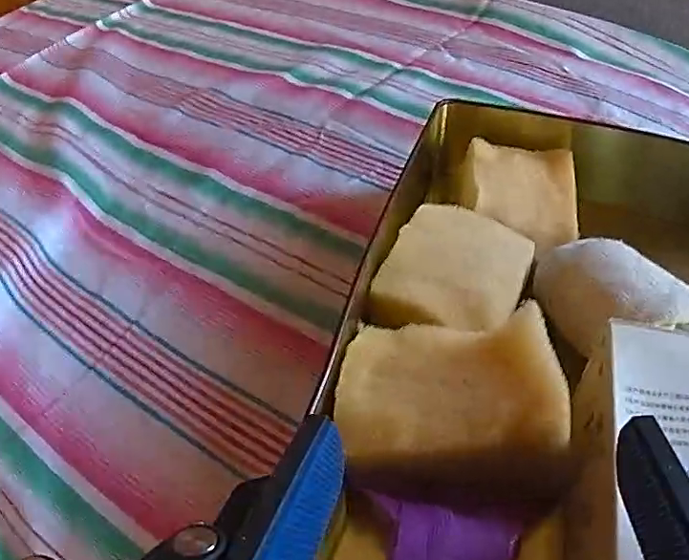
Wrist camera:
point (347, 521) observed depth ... 195 millimetres
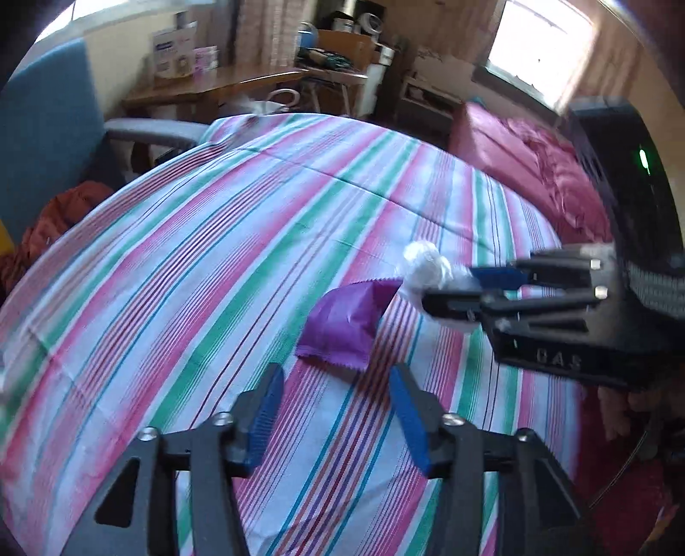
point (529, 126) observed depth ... 1325 millimetres
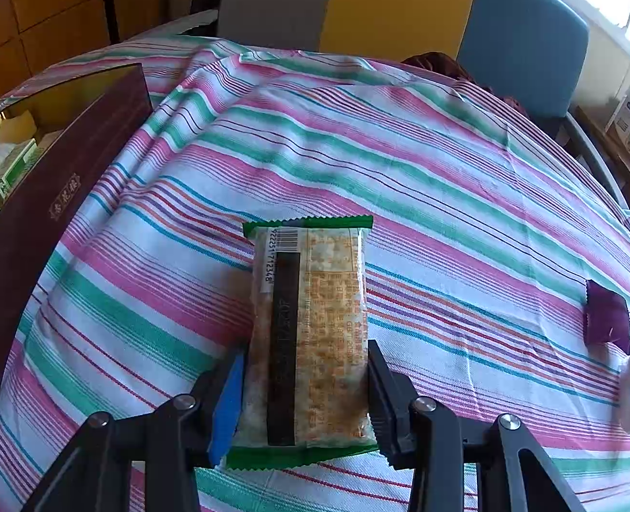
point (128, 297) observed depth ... 124 millimetres
